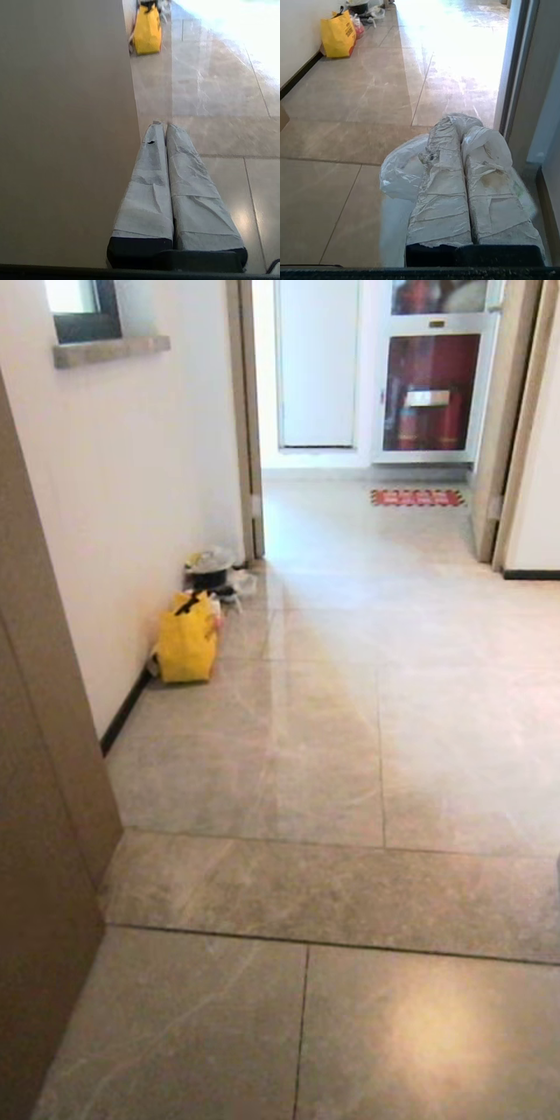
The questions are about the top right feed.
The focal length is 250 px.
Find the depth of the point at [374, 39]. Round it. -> Its depth is about 2.0 meters.
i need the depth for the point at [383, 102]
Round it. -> 1.4 meters, roughly.
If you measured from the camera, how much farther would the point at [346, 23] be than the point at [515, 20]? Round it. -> 1.0 meters, approximately.
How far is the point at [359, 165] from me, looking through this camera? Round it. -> The camera is 1.1 meters from the point at [359, 165].
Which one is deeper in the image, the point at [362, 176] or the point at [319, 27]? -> The point at [319, 27] lies farther out.
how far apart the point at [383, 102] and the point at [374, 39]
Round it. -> It comes to 0.8 meters.
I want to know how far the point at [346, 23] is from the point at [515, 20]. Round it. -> 1.3 meters or so.
